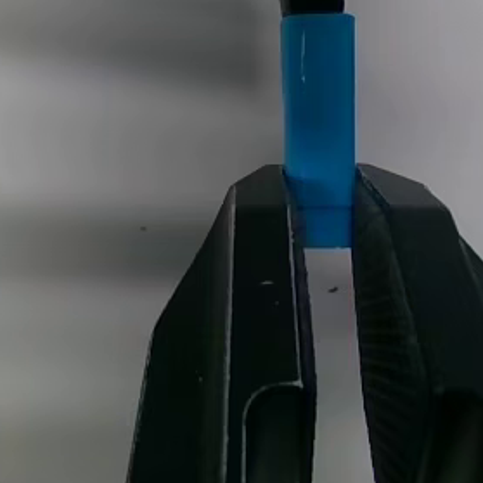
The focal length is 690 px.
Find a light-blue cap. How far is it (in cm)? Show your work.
Position in the image: (319, 115)
Opposite edges: (317, 14), (320, 246)
Size in the image = √((320 - 317)² + (246 - 14)²) = 232 px
Real size ≈ 3.2 cm
Depth = focal length · real size / size in the image = 690 · 3.2 / 232 = 9.5 cm
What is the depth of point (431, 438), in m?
0.06
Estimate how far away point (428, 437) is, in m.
0.06
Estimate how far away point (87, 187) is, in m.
0.14
